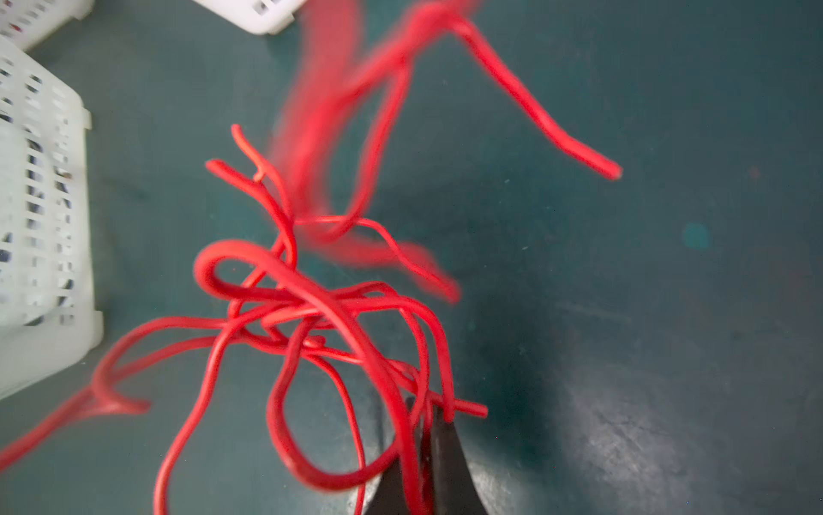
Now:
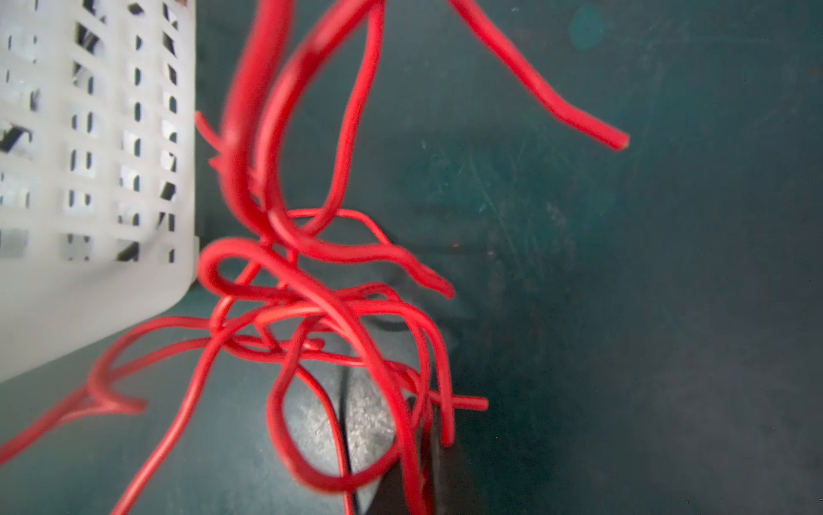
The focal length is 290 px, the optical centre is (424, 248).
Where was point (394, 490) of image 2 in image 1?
on the gripper
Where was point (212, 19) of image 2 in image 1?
[96, 182]
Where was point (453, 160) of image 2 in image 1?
[226, 221]
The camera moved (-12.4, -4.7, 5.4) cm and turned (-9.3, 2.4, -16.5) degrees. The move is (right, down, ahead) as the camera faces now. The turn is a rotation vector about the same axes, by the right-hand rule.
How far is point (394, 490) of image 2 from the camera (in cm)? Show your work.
In image 1: it moves with the camera, so can't triangulate
Depth ~ 6.0 cm
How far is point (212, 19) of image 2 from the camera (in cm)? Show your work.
In image 1: (96, 182)
Lens distortion: small, but non-square pixels can throw off triangulation
Depth ~ 13.4 cm
